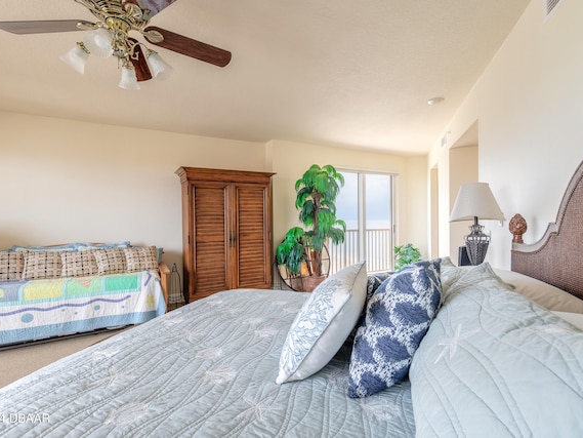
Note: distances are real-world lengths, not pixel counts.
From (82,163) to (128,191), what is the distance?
593 mm

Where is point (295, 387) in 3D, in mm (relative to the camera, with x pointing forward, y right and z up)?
(840, 14, -517)

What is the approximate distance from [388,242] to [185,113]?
4159mm

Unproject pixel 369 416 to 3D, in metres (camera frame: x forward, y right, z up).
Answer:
(0.71, 0.20, -0.52)

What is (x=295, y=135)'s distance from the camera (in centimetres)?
409

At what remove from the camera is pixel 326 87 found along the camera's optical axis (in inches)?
102

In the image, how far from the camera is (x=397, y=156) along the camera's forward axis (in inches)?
205

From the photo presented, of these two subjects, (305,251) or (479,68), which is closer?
(479,68)

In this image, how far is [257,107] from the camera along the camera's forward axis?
3054mm

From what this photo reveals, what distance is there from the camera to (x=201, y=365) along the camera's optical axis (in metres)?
0.97

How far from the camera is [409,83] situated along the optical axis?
2509mm

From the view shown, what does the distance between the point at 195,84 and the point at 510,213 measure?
278cm

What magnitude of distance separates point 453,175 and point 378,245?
2.20 metres

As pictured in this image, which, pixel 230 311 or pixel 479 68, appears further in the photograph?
pixel 479 68

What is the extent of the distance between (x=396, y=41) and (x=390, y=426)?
88.3 inches

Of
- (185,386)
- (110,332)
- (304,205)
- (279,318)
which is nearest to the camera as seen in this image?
(185,386)

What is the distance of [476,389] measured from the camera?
1.66ft

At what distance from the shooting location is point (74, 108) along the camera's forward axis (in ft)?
10.0

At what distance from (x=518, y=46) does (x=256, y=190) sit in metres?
2.96

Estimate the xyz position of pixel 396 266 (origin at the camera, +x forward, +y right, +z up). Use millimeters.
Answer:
(5016, 1945, -871)

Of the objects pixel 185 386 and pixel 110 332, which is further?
pixel 110 332

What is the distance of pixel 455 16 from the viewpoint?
1.71 m

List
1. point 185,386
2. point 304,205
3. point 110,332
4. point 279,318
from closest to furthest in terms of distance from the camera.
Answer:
point 185,386, point 279,318, point 110,332, point 304,205
